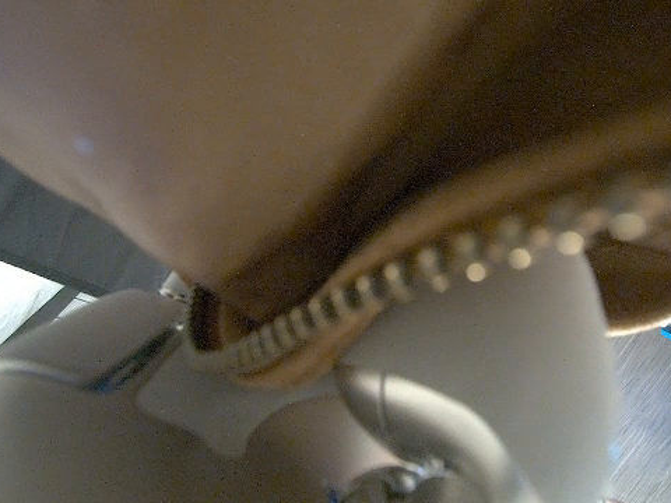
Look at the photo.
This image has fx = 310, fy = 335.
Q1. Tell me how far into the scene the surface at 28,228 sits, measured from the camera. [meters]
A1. 0.834 metres.

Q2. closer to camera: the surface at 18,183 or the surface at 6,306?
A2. The surface at 18,183.

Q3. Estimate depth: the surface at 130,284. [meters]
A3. 0.901 metres.

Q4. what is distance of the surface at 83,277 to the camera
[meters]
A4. 0.887 metres.

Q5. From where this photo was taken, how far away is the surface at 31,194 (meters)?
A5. 0.806 metres.

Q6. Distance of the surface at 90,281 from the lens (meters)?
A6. 0.894 metres.

